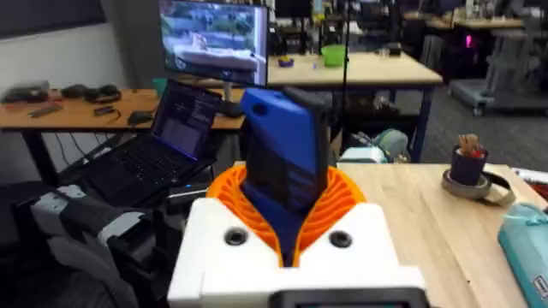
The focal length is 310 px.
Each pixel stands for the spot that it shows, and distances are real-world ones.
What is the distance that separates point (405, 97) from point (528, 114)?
1.289 m

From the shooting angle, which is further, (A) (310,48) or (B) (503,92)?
(A) (310,48)

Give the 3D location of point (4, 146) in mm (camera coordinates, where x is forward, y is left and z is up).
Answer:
(2015, 1759, 17)

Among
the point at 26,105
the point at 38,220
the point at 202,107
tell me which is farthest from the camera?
the point at 26,105

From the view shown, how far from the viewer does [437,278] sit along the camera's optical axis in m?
0.546

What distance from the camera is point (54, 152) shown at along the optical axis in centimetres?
244.3

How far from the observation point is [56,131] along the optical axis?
4.981ft

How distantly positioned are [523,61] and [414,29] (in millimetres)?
2381

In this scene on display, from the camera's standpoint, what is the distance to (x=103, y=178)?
905 millimetres

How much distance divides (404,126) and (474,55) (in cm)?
309.2

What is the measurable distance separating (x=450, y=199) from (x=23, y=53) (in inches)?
105.03

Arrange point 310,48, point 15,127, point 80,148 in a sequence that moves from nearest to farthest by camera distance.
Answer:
point 15,127 → point 80,148 → point 310,48

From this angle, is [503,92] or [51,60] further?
[503,92]

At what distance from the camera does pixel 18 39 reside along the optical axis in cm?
209.8

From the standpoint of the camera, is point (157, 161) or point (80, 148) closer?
point (157, 161)

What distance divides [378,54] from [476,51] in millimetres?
2483

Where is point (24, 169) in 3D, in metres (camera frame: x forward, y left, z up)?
(2.158, 1.749, -0.141)

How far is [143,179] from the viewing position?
0.876m

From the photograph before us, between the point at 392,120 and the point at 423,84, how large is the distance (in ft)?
1.010

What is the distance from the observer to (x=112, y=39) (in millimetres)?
3079

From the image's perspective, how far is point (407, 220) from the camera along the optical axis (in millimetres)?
683

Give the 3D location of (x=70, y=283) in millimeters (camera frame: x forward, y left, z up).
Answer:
(1667, 1105, -717)

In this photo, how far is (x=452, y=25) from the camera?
4407mm
